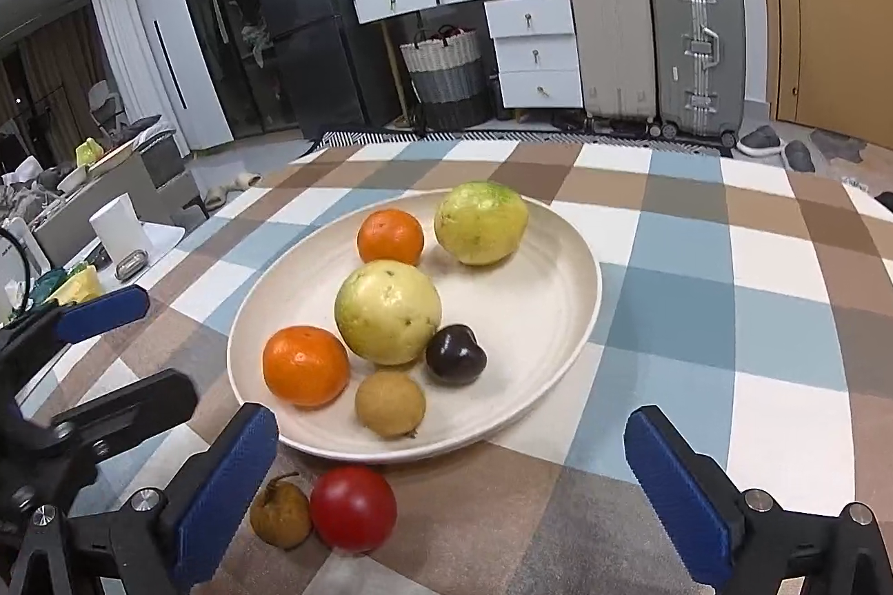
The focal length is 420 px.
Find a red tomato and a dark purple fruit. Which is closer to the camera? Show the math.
Red tomato: at (353, 505), depth ≈ 13.2 cm
Dark purple fruit: at (456, 359), depth ≈ 18.5 cm
Comparison: 13.2 < 18.5
Closer: red tomato
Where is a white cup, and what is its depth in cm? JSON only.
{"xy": [115, 223], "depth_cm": 60.2}
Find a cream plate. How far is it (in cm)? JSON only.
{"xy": [533, 306], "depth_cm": 22.7}
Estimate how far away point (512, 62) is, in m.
1.67
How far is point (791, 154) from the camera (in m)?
1.13
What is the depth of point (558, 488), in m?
0.15
